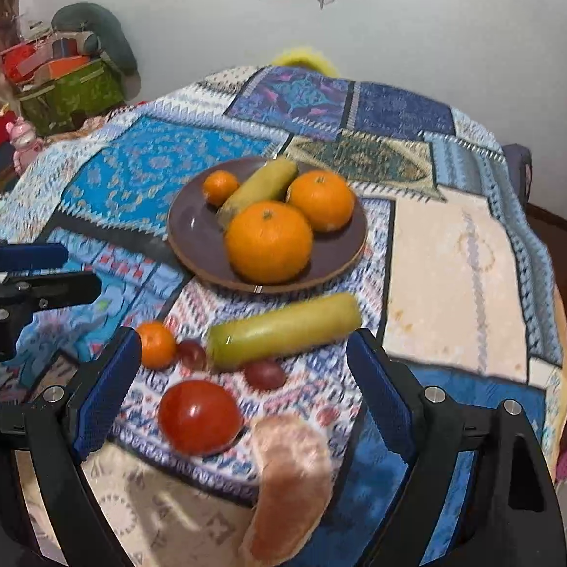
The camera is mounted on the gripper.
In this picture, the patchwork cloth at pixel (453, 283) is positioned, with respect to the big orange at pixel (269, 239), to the right.
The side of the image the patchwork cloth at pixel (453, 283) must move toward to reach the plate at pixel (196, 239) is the left.
